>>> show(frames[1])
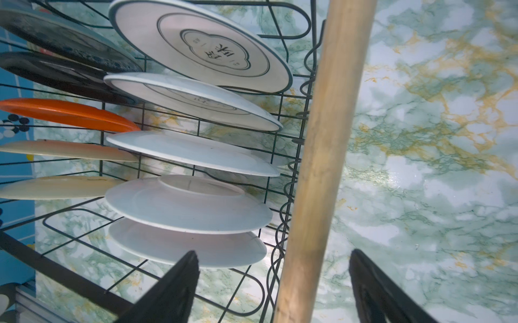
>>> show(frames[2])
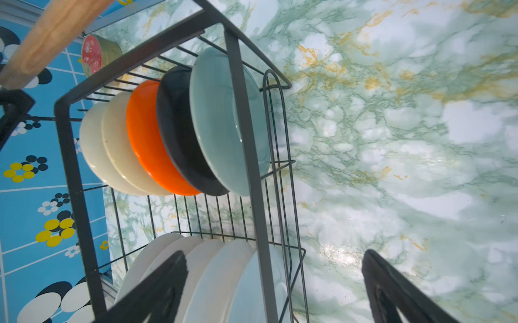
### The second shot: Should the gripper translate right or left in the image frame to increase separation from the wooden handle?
Right.

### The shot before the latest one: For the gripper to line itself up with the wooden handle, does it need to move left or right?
Right.

